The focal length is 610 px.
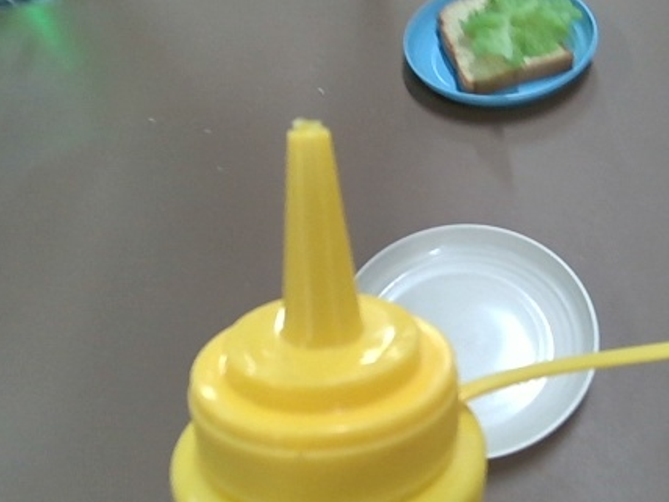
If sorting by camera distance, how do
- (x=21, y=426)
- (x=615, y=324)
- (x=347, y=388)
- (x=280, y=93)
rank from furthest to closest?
(x=280, y=93) > (x=21, y=426) > (x=615, y=324) > (x=347, y=388)

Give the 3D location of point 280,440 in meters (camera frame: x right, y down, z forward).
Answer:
(-0.007, 0.025, 0.080)

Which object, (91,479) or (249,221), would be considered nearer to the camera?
(91,479)

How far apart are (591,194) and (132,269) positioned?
42.4 cm

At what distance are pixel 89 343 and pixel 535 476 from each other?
38.7 cm

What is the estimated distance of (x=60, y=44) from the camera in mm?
839

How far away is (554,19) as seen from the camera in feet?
1.98

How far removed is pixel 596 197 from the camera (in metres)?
0.52

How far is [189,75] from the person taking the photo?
74.3 centimetres

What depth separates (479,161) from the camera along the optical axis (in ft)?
1.87

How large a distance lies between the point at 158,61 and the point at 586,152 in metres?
0.51

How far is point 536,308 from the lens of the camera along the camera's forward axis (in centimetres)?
45.8

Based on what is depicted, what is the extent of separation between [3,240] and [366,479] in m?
0.65

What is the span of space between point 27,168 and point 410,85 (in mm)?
425

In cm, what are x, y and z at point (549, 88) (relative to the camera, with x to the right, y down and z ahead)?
(20.6, -15.5, 57.3)

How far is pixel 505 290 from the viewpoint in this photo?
0.47m

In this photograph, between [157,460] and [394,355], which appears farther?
[157,460]

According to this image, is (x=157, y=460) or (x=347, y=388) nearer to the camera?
(x=347, y=388)

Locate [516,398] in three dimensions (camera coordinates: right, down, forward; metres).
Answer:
(0.131, 0.106, 0.420)

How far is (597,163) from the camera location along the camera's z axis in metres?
0.54

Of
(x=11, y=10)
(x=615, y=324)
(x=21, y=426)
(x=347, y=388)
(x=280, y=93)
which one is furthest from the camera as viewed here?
(x=11, y=10)

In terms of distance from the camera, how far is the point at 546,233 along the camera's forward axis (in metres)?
0.51

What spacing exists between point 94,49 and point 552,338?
676 mm
